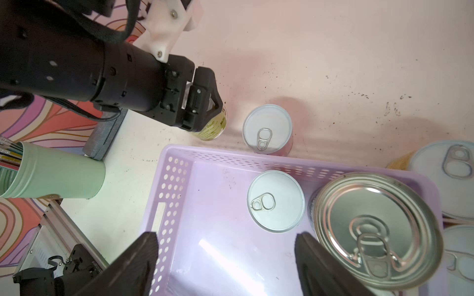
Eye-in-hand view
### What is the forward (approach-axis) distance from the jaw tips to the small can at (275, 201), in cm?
11 centimetres.

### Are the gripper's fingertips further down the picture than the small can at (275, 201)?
Yes.

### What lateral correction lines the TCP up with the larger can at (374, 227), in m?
Right by 0.13 metres.

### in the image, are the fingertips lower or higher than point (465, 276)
Higher.

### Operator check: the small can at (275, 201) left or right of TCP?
Right.

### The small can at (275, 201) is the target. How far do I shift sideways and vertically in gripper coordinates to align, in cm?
Right by 6 centimetres, down by 7 centimetres.

